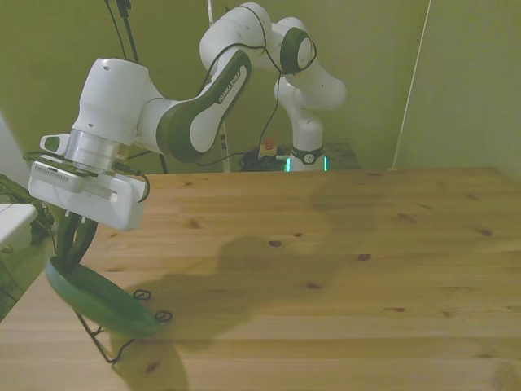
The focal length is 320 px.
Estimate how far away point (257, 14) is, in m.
0.65
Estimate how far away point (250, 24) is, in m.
0.64
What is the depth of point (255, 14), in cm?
65.0
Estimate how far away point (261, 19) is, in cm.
65.7
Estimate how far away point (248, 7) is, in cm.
65.3
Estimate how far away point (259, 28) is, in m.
0.65
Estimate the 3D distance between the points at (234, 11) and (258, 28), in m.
0.06
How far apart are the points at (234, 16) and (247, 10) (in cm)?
3.3
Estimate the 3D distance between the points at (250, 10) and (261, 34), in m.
0.05
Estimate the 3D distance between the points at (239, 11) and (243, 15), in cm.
1.3
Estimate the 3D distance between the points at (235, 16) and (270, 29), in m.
0.09
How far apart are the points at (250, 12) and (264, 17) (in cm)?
3.3
